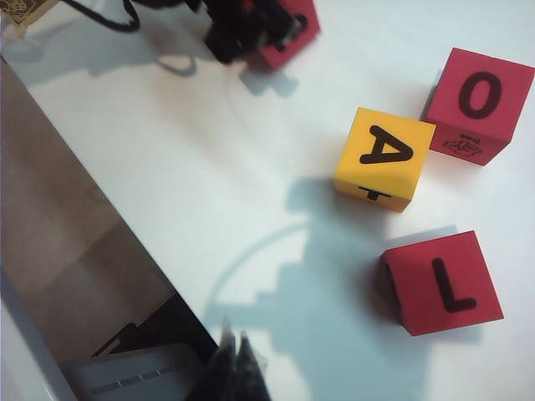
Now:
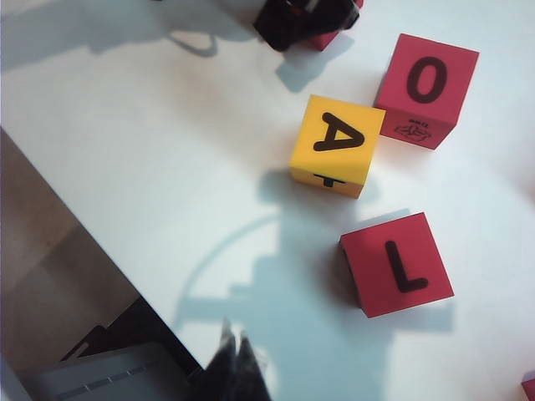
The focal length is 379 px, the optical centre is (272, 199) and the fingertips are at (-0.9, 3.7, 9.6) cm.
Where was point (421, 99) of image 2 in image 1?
[474, 115]
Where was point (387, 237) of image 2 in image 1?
[434, 254]
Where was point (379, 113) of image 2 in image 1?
[428, 127]
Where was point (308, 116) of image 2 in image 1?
[354, 129]
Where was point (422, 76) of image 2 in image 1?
[475, 92]
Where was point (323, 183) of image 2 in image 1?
[367, 196]
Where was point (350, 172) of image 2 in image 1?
[397, 186]
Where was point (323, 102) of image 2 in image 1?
[371, 115]
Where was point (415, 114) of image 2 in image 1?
[467, 129]
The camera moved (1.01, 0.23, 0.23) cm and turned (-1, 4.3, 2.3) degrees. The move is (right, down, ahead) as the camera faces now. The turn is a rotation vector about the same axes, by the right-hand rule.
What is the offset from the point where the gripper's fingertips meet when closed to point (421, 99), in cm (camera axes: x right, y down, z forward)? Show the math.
Same point in image 1: (474, 115)
Lens distortion: small
Corrected for the turn = (474, 115) rotated by (1, -4.3, -2.3) degrees = (436, 104)
Shift in x = 436 - 421 = 15 px
Pixels from centre = 436 - 272 = 164 px
Depth = (focal length * move right - pixels from centre * move ahead) / shift = (379 * 1.01 - 164 * 0.23) / 15 = (382.79 - 37.72) / 15 = 345.07 / 15 = 23.0 cm
Right of the camera = (x - centre x) * depth / focal length = (421 - 272) * 23.0 / 379 = 9.0 cm
Down from the camera = (y - centre y) * depth / focal length = (99 - 199) * 23.0 / 379 = -6.1 cm
From the fingertips = (right, down, depth) - fingertips = (9.0, -6.1, 23.0) - (-0.9, 3.7, 9.6) = (9.9, -9.8, 13.4) cm
Between the fingers? no
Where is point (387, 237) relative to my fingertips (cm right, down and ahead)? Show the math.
Same point in image 1: (434, 254)
Lens distortion: small
Corrected for the turn = (434, 254) rotated by (1, -4.3, -2.3) degrees = (403, 240)
Shift in x = 403 - 387 = 16 px
Pixels from centre = 403 - 272 = 131 px
Depth = (focal length * move right - pixels from centre * move ahead) / shift = (379 * 1.01 - 131 * 0.23) / 16 = (382.79 - 30.13) / 16 = 352.66 / 16 = 22.0 cm
Right of the camera = (x - centre x) * depth / focal length = (387 - 272) * 22.0 / 379 = 6.7 cm
Down from the camera = (y - centre y) * depth / focal length = (237 - 199) * 22.0 / 379 = 2.2 cm
From the fingertips = (right, down, depth) - fingertips = (6.7, 2.2, 22.0) - (-0.9, 3.7, 9.6) = (7.6, -1.5, 12.4) cm
Between the fingers? no
